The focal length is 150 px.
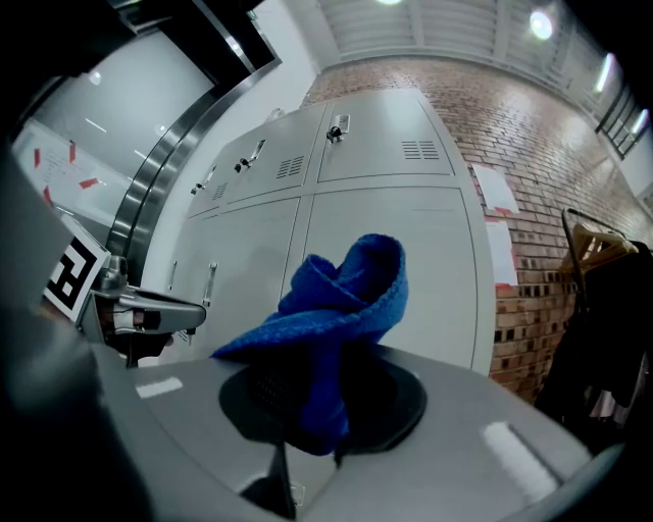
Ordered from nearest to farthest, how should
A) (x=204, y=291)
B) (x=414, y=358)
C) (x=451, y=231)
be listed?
1. (x=414, y=358)
2. (x=451, y=231)
3. (x=204, y=291)

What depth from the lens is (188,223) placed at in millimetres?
482

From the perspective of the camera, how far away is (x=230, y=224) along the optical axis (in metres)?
0.360

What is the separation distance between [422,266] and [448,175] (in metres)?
0.181

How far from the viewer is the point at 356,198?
257mm

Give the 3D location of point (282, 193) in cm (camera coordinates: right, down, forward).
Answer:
(-10.2, -15.1, 32.3)

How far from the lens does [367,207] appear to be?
9.65 inches

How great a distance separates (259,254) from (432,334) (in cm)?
31.7

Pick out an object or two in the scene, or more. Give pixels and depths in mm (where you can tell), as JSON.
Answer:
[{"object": "door", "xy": [434, 267], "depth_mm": 187}, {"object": "blue cloth", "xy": [332, 306]}]

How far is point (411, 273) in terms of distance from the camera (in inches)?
7.69

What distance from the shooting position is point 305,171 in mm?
321

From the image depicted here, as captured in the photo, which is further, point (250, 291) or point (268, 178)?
point (268, 178)

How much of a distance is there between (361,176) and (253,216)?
0.831 ft

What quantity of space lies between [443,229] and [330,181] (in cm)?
22.1

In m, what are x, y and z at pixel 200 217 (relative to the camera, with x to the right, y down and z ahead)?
(-0.450, -0.152, 0.447)

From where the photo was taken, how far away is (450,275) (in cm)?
17.6

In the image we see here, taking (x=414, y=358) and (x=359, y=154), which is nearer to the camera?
(x=414, y=358)

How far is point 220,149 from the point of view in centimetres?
63.6
